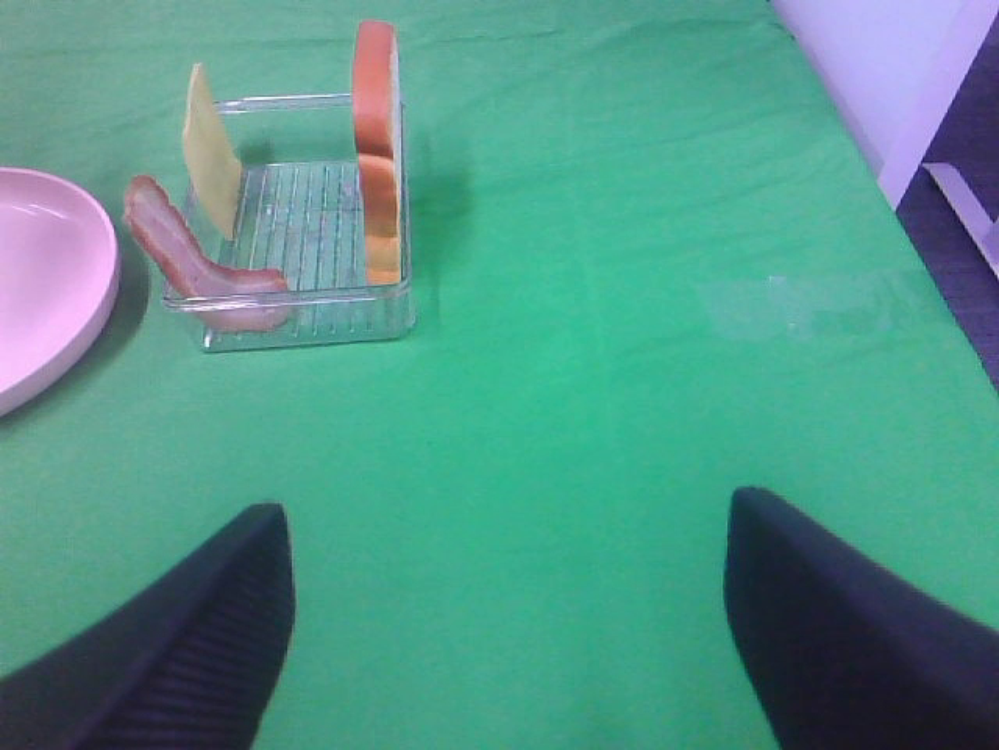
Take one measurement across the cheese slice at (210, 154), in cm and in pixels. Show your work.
Physical size ~ 9.5 cm
Edge pixels: (188, 81), (233, 230)
Apparent size = sqrt((233 - 188)**2 + (230 - 81)**2) = 156 px
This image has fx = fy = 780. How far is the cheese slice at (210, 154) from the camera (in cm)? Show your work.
Depth = focal length * physical size / apparent size = 780 * 9.5 / 156 = 47.5 cm
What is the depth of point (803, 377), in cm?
44.6
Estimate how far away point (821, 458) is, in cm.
41.2
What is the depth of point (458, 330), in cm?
46.8
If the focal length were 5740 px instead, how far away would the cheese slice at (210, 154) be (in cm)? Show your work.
Depth = focal length * physical size / apparent size = 5740 * 9.5 / 156 = 349.6 cm
